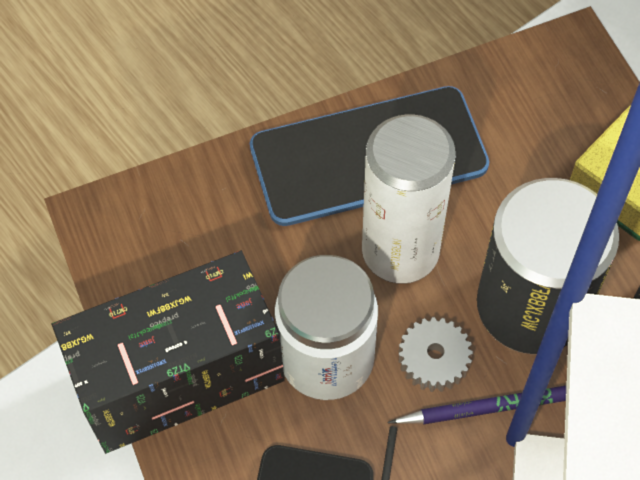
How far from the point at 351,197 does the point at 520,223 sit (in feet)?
0.527

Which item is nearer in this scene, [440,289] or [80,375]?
[80,375]

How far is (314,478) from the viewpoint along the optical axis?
30.26 inches

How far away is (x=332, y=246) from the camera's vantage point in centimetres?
85.3

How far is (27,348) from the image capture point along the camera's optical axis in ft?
5.578

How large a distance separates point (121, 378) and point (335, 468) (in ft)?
0.483

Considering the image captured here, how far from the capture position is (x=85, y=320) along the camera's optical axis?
29.25 inches

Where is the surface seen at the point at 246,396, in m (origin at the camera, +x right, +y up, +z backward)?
(-0.048, -0.101, -0.802)

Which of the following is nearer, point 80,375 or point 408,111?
point 80,375

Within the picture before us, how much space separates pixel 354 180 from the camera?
0.867 metres

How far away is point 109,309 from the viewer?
746mm

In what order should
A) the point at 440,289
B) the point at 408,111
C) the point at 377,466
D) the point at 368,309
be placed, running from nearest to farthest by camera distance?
the point at 368,309 < the point at 377,466 < the point at 440,289 < the point at 408,111

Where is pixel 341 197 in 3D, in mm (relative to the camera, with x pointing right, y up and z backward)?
(15, 30, -861)

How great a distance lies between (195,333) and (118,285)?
0.402 feet

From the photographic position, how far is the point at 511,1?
196.6 cm

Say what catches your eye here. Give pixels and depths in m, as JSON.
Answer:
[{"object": "jar", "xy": [327, 326], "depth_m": 0.720}, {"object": "pen", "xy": [477, 407], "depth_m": 0.787}]

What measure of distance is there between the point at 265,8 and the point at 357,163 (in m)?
1.141

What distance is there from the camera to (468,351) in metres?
0.803
